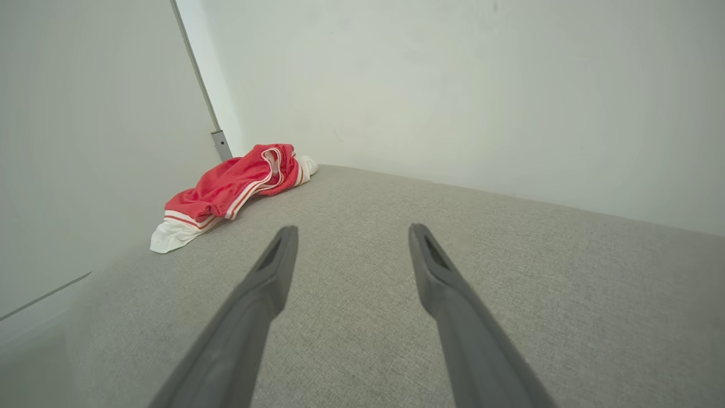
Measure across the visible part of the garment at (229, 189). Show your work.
Physical span ~ 25.3 cm
Edges: (156, 228), (297, 155)
Span in the image = sqrt((297 - 156)**2 + (228 - 155)**2) = 159 px
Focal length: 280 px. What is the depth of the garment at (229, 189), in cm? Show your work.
Depth = focal length * physical span / span in the image = 280 * 25.3 / 159 = 44.6 cm
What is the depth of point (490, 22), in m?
0.428
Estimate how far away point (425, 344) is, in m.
0.195
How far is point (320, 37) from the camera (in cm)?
64.6
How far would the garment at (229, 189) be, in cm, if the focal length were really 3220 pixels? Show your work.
Depth = focal length * physical span / span in the image = 3220 * 25.3 / 159 = 512.4 cm
